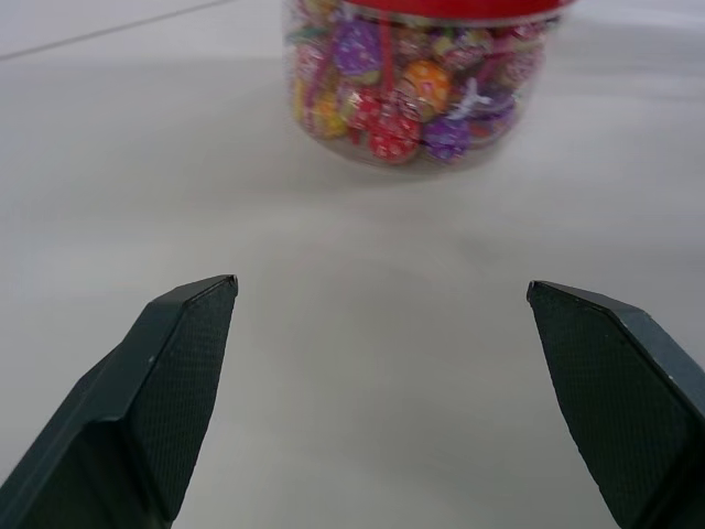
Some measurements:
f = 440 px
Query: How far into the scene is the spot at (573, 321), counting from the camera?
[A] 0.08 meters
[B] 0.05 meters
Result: A
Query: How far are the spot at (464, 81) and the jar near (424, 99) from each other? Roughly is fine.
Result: 0.02 meters.
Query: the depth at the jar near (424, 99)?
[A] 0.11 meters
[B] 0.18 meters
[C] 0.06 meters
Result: B
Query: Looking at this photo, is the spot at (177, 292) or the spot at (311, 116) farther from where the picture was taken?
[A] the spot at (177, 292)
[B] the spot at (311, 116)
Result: B
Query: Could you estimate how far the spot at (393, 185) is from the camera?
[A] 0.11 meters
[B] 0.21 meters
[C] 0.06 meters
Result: B
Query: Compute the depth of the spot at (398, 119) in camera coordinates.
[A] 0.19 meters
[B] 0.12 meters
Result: A
